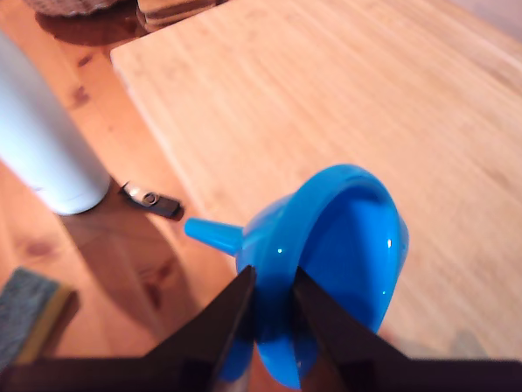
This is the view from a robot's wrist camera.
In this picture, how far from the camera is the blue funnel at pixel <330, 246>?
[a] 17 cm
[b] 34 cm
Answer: a
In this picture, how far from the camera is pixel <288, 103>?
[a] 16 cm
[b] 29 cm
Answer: b
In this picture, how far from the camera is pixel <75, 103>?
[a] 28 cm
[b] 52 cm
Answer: b
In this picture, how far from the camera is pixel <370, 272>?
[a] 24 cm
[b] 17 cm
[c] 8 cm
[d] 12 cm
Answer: b
